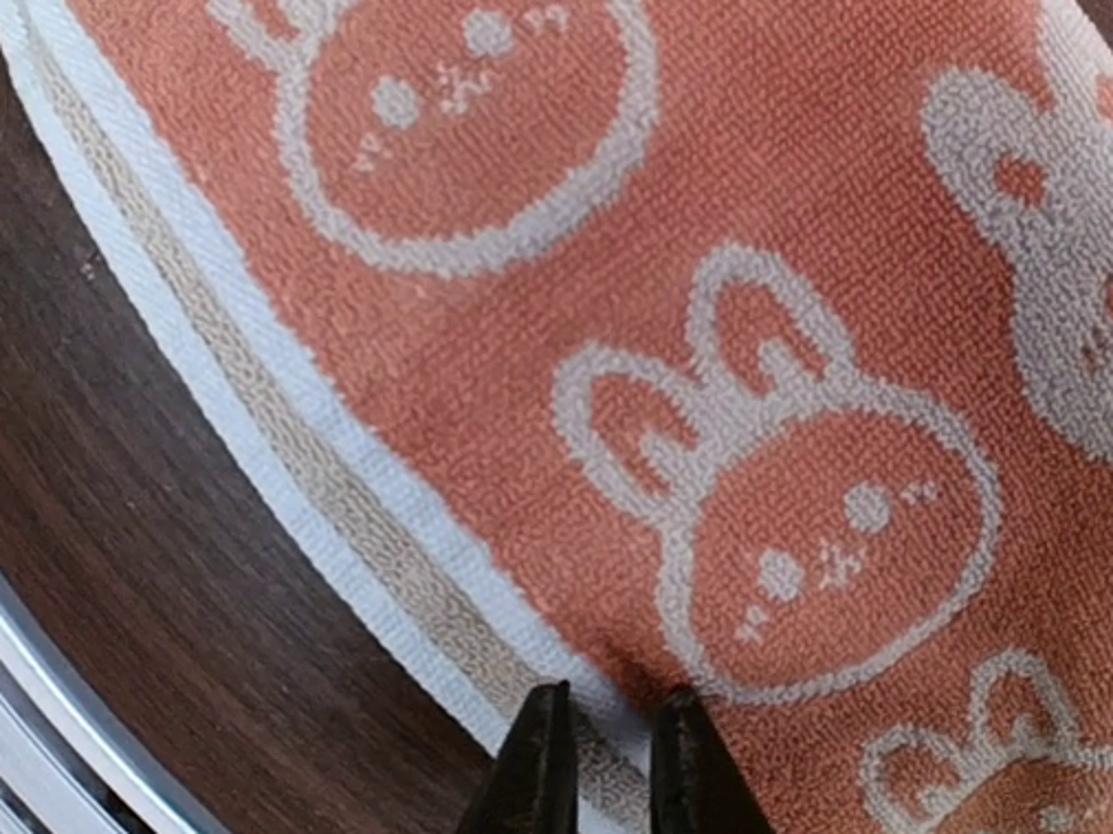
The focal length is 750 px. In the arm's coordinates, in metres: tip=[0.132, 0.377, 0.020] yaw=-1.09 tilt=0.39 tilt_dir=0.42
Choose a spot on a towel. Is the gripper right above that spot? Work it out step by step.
Towel: at (638, 201)
Spot straight below the gripper: (614, 715)
Error right in the image ≈ 0.004 m
Error up in the image ≈ 0.068 m
Image right, in the arm's axes = (cos(yaw), sin(yaw)) = (cos(-1.09), sin(-1.09)) = (0.462, -0.887)
Image up, in the arm's axes = (-sin(yaw), cos(yaw)) = (0.887, 0.462)
Move = error right × image right + error up × image up = 0.004 × (0.462, -0.887) + 0.068 × (0.887, 0.462) = (0.062, 0.028) m
Target = tip + move = (0.132, 0.377) + (0.062, 0.028) = (0.194, 0.405) m
Length of the move = √(0.062² + 0.028²) = 0.068 m
Lined up (within 0.02 m)? 0.068 ≥ 0.02, so no
